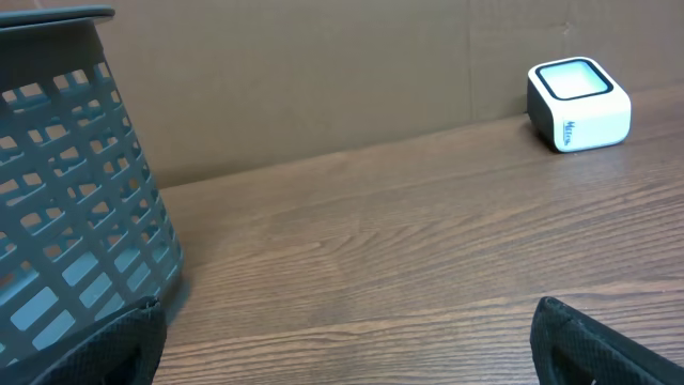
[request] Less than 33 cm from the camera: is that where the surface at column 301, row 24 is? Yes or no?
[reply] no
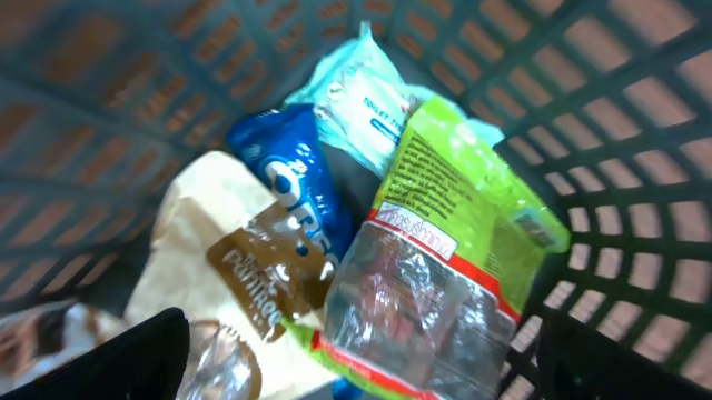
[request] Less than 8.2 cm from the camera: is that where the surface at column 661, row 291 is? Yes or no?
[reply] no
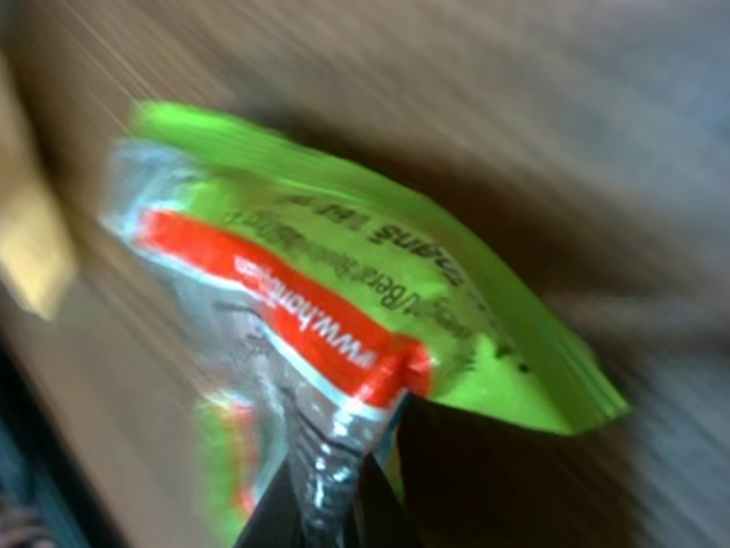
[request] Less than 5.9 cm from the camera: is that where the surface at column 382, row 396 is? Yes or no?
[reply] no
